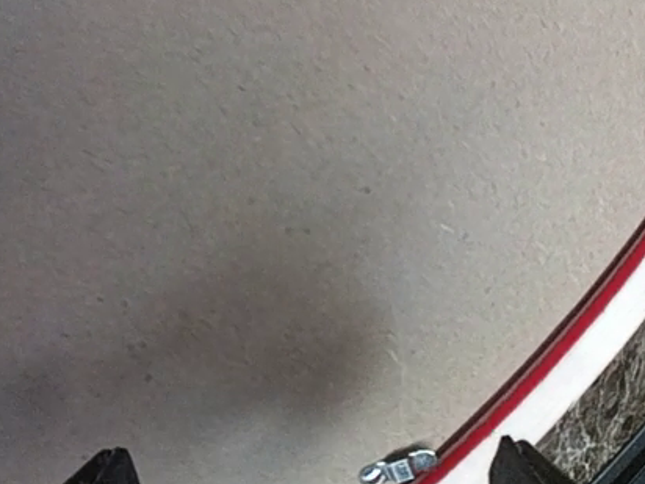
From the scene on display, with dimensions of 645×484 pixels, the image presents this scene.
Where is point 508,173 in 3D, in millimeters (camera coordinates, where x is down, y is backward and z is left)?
(-19, -144, -52)

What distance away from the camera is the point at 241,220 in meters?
0.138

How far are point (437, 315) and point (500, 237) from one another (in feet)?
0.092

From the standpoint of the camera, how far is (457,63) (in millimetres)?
139

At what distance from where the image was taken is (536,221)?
146 millimetres

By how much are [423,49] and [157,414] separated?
0.124 m

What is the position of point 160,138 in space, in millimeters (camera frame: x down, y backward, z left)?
(-26, -133, 42)

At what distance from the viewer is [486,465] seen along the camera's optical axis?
14.8 cm

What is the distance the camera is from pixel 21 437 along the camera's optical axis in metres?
0.137

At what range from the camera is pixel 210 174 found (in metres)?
0.136

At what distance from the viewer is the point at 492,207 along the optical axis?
0.145 m

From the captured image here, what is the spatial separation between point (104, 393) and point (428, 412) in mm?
92

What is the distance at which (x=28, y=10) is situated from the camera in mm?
125

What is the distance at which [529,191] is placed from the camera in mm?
145

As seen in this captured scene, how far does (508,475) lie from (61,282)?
0.119 metres

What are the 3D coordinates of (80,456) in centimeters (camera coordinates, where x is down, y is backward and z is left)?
(6.5, -14.0, 7.0)

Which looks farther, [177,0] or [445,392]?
[445,392]

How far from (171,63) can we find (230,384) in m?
0.087

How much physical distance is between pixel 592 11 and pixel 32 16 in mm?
167
